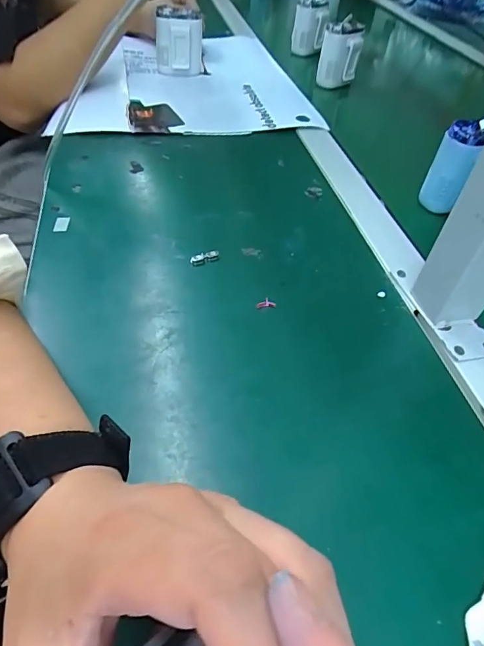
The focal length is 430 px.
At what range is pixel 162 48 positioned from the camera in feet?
2.049

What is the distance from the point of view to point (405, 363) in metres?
0.312

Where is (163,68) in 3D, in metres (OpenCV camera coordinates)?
(-0.119, -0.385, 0.645)

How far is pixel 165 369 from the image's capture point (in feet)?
0.953

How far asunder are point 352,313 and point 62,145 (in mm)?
373

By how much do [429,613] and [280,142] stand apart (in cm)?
48.4

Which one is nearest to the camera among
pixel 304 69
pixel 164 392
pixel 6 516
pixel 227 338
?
pixel 6 516

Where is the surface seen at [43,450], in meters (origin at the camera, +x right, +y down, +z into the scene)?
(-0.085, 0.054, 0.183)

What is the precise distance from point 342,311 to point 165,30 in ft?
1.660

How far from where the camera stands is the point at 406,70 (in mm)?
1162

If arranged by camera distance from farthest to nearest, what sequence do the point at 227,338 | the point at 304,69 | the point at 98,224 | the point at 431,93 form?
the point at 431,93
the point at 304,69
the point at 98,224
the point at 227,338

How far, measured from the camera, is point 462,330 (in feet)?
1.089

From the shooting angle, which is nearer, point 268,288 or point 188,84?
point 268,288

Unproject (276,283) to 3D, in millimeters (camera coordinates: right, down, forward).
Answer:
(28, -32, 356)

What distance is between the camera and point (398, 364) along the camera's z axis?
0.311 metres

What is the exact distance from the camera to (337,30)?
24.13 inches

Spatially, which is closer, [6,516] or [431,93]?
[6,516]

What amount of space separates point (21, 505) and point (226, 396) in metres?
0.136

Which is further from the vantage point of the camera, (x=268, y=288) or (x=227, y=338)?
(x=268, y=288)

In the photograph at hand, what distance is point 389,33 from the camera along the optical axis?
1.160 m

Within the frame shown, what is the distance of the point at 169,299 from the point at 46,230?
0.139 m

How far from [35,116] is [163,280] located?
367mm

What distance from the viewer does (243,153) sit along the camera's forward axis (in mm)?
507
